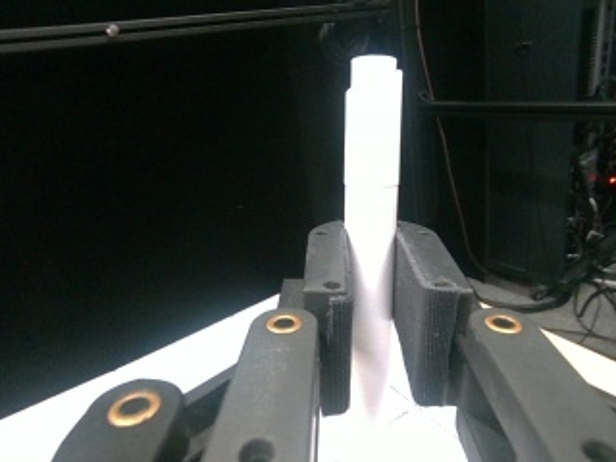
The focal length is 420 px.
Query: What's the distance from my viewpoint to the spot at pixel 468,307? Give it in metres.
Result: 0.074m
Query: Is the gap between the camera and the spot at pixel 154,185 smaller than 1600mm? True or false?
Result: true
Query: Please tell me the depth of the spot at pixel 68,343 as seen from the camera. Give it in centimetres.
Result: 95.0cm
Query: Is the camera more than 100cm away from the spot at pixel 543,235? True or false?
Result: true
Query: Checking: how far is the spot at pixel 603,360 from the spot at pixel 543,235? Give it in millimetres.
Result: 1266mm
